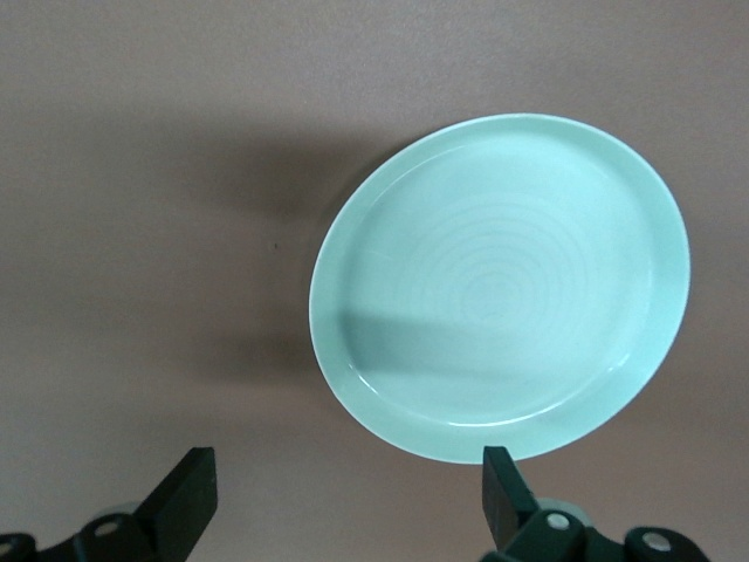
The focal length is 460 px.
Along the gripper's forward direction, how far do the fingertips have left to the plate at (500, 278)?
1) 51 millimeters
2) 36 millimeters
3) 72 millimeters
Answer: 3)
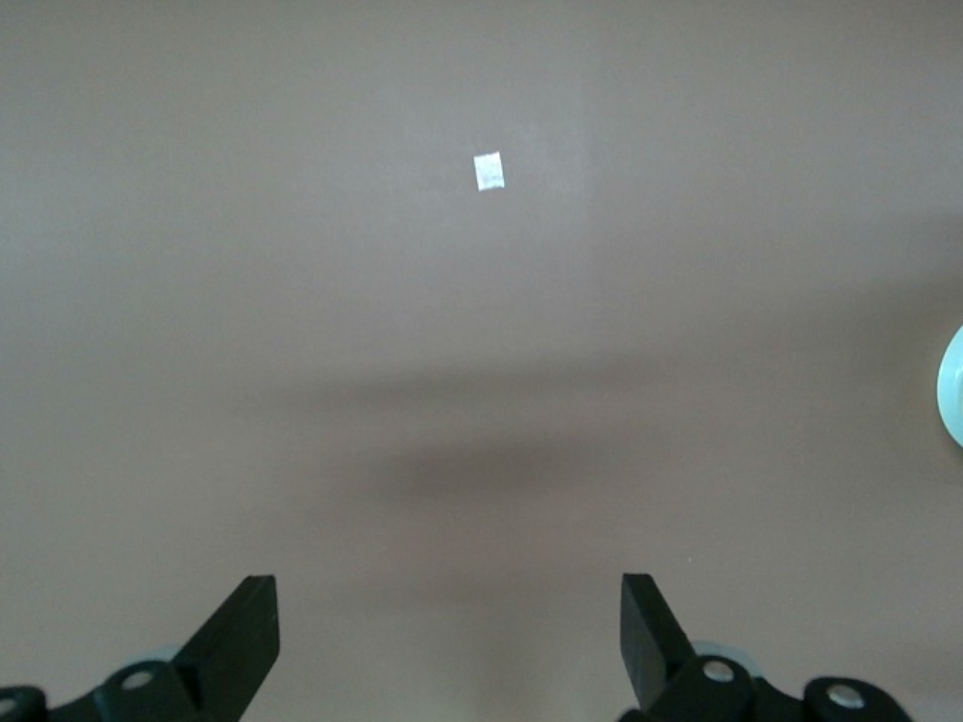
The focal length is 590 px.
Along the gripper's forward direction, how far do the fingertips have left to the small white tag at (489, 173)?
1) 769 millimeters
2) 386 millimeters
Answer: 2)
